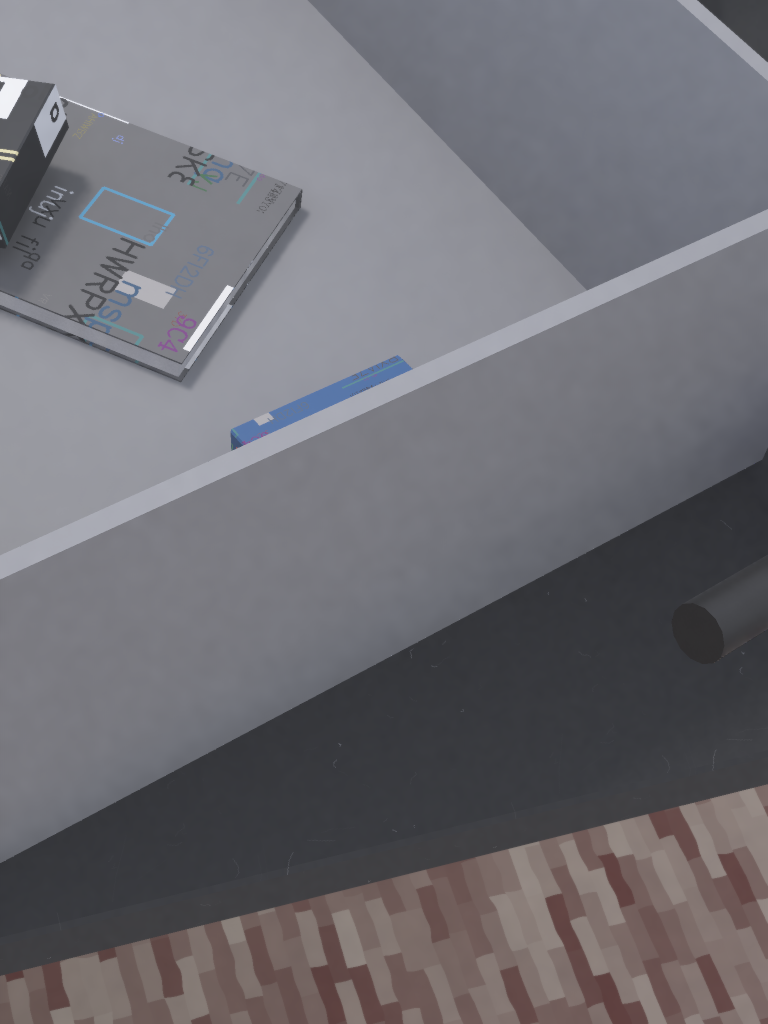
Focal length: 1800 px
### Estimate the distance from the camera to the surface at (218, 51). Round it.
About 0.92 m.

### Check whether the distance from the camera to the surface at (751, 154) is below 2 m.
yes

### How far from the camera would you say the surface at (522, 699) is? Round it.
It's about 0.71 m away.

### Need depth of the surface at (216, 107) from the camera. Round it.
Looks like 0.89 m.

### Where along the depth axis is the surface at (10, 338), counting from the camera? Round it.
The camera is 0.79 m from the surface at (10, 338).

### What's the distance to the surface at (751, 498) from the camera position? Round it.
I'd say 0.78 m.

